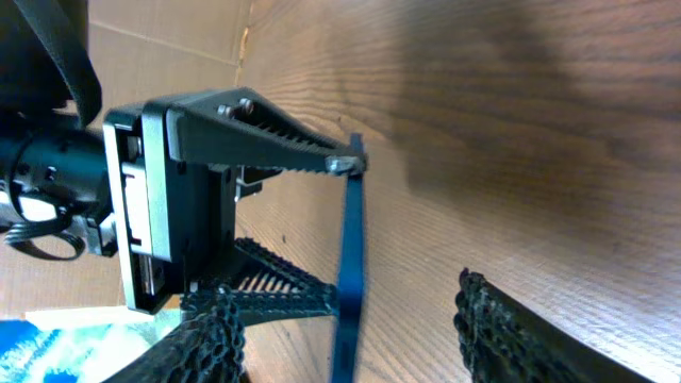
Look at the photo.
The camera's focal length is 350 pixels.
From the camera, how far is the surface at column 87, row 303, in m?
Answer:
It's 0.732 m away.
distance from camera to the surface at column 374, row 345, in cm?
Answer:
I'd estimate 28.5 cm.
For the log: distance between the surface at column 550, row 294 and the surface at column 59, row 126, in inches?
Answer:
10.2 in
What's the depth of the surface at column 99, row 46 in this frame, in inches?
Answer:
Approximately 25.7 in.
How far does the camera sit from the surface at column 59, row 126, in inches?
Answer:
I'd say 6.6 in.
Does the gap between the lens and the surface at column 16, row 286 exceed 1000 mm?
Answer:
no
